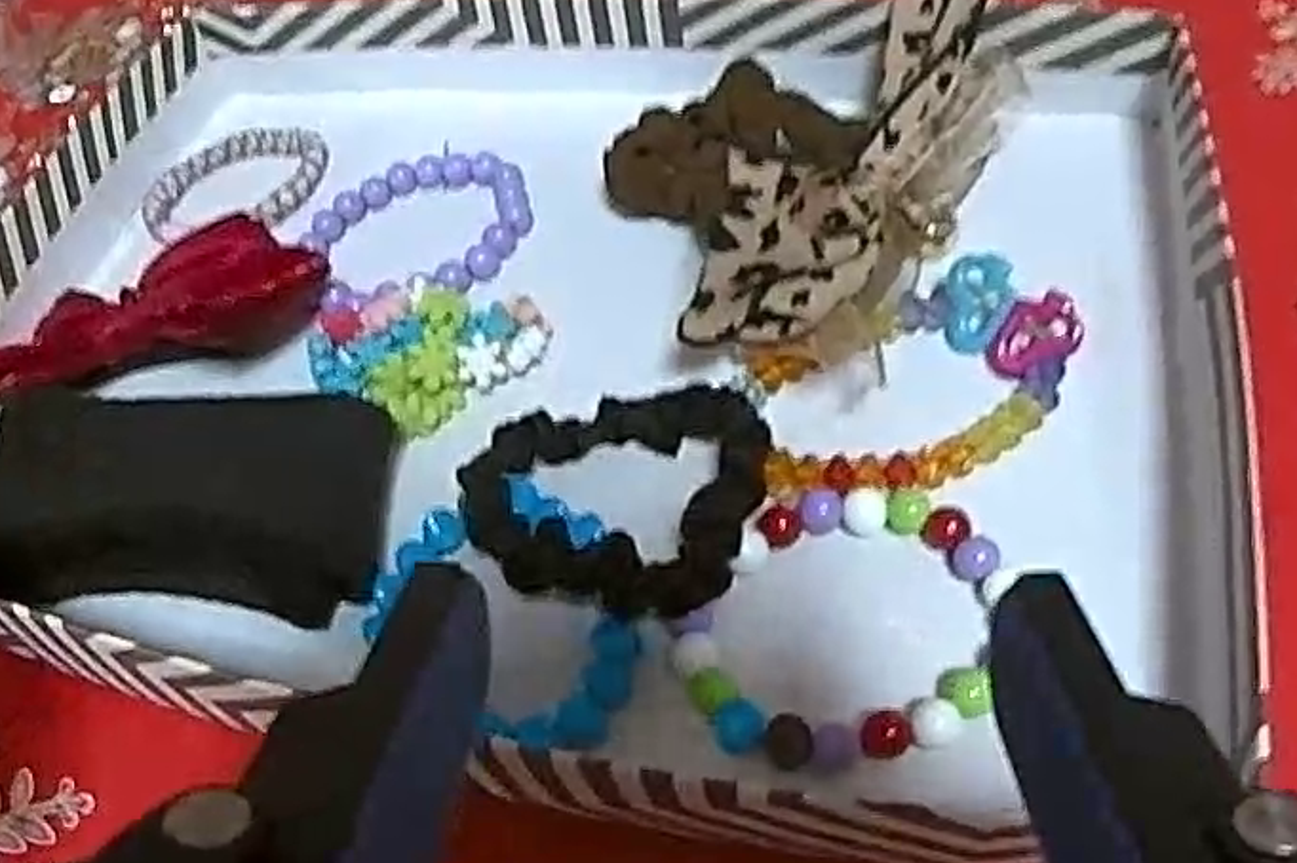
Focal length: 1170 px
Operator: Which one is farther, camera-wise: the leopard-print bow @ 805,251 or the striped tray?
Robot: The striped tray.
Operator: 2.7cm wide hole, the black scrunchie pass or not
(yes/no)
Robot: No.
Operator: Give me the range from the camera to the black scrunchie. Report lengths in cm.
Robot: Around 23.2cm.
